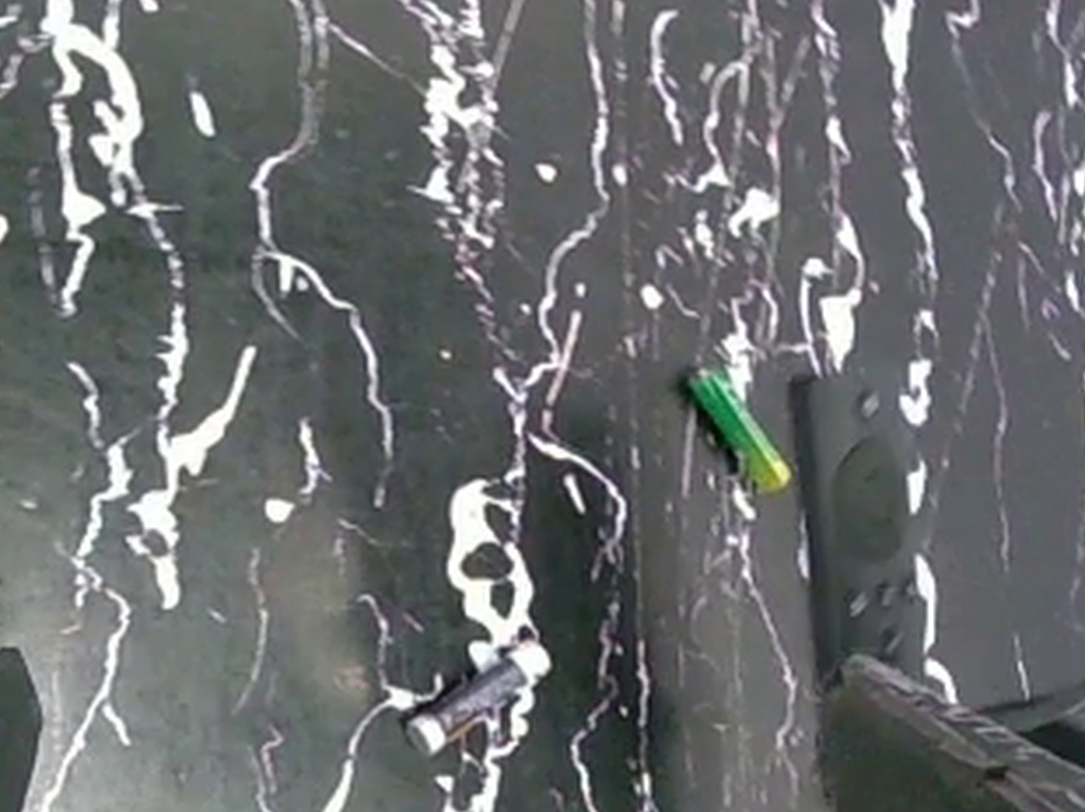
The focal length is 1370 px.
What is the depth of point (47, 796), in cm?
29.5
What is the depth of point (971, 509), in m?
0.474
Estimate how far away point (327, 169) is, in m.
0.341
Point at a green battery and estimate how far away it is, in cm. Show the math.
Pixel: (768, 474)
Edges: (699, 371), (781, 489)
Span in the image = sqrt((781 - 699)**2 + (489 - 371)**2) = 144 px
Physical span ~ 4.5 cm
Depth = focal length * physical span / span in the image = 1370 * 4.5 / 144 = 42.8 cm
